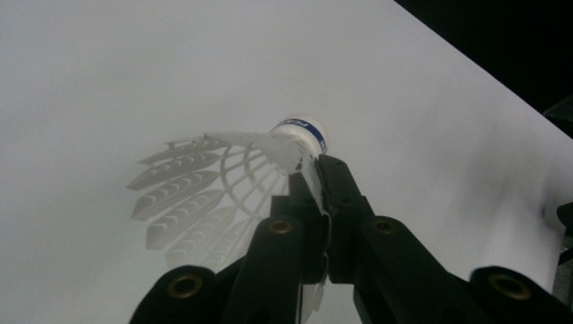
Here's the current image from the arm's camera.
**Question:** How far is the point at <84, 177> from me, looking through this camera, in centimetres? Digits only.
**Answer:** 19.3

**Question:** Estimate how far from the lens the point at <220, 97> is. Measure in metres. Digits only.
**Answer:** 0.250

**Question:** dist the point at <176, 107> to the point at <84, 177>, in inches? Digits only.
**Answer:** 3.2

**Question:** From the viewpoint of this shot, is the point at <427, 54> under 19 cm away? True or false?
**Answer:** false

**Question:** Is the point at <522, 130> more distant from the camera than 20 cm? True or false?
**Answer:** true

